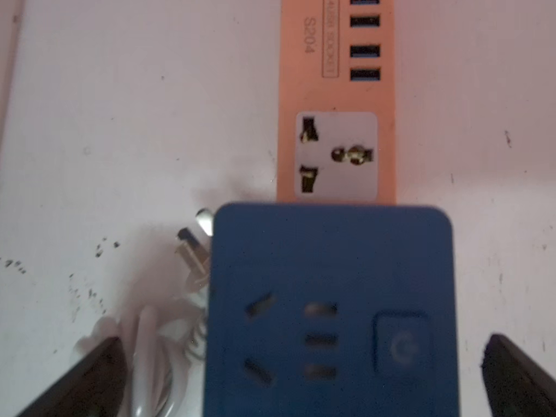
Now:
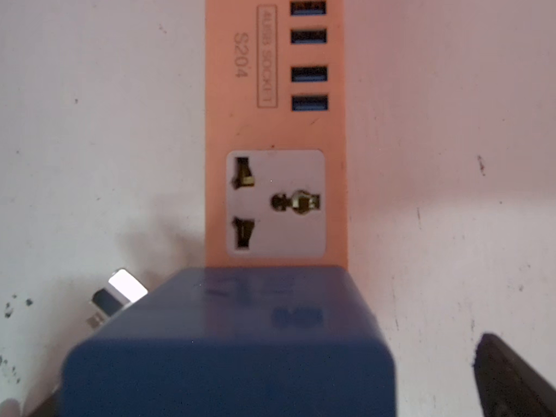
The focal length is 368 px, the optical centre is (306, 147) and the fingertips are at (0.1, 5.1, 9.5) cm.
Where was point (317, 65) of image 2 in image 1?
[372, 44]
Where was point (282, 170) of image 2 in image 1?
[341, 128]
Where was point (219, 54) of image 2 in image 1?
[291, 34]
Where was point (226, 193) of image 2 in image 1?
[295, 145]
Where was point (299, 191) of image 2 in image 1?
[355, 146]
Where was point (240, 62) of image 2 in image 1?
[308, 41]
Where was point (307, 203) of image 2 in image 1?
[362, 156]
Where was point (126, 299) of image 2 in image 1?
[204, 236]
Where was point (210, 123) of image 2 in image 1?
[282, 89]
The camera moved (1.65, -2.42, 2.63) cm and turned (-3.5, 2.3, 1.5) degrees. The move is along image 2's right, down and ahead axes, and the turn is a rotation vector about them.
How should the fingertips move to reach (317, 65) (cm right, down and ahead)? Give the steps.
In image 1: (372, 44)
Lens distortion: small
Without the rotation = (372, 44) rotated by (3.5, -2.3, -1.5) degrees = (355, 19)
Parallax in y = 19 - 65 = -46 px
Pixels from centre = 19 - 147 = -128 px
Depth = (focal length * move down - pixels from centre * move ahead) / parallax = (368 * (-2.42) - (-128) * 2.63) / (-46) = (-890.56 - (-336.64)) / (-46) = -553.92 / (-46) = 12.0 cm
Right of the camera ≈ 0.4 cm
Down from the camera ≈ -2.5 cm
Offset = (right, down, depth) - fingertips = (0.4, -2.5, 12.0) - (0.1, 5.1, 9.5) = (0.3, -7.6, 2.5) cm
Would closing now pinch that exact spot? no
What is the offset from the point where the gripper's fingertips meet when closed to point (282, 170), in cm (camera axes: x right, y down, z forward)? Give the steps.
In image 1: (341, 128)
Lens distortion: small
Without the rotation = (341, 128) rotated by (3.5, -2.3, -1.5) degrees = (325, 105)
Parallax in y = 105 - 170 = -65 px
Pixels from centre = 105 - 147 = -42 px
Depth = (focal length * move down - pixels from centre * move ahead) / parallax = (368 * (-2.42) - (-42) * 2.63) / (-65) = (-890.56 - (-110.46)) / (-65) = -780.1 / (-65) = 12.0 cm
Right of the camera = (x - centre x) * depth / focal length = (282 - 306) * 12.0 / 368 = -0.8 cm
Down from the camera = (y - centre y) * depth / focal length = (170 - 147) * 12.0 / 368 = 0.8 cm
Offset = (right, down, depth) - fingertips = (-0.8, 0.8, 12.0) - (0.1, 5.1, 9.5) = (-0.9, -4.3, 2.5) cm
Would closing now pinch that exact spot? no
